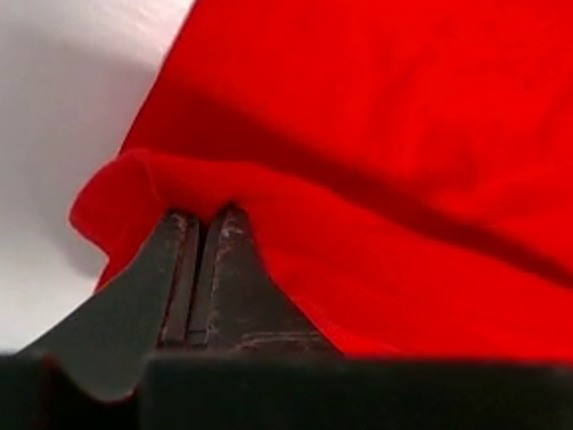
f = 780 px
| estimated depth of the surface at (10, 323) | 24cm |
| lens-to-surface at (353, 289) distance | 25cm |
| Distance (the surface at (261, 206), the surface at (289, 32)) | 5cm |
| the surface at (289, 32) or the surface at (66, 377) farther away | the surface at (289, 32) |
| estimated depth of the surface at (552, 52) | 23cm |
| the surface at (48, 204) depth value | 22cm |
